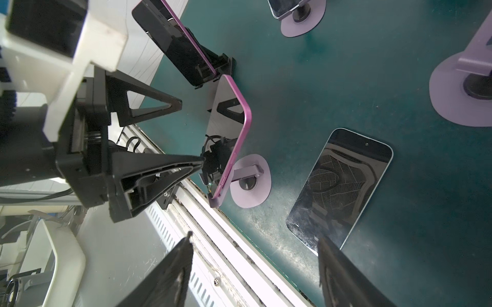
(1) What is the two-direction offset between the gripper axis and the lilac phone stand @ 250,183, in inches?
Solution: Move the gripper 0.2 in left and 3.5 in down.
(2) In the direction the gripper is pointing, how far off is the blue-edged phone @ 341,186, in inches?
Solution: Looks like 4.2 in.
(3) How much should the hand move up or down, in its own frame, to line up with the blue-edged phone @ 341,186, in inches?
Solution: For the arm to point straight at the blue-edged phone @ 341,186, its up/down shift in the gripper's own frame is 1.9 in down.
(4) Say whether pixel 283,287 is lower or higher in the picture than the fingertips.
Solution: Pixel 283,287 is lower in the picture.
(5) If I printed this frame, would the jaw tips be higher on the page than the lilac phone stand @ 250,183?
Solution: No.
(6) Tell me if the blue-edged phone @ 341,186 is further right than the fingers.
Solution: Yes.
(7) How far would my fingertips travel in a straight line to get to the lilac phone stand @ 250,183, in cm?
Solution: 19.1 cm from the fingertips.
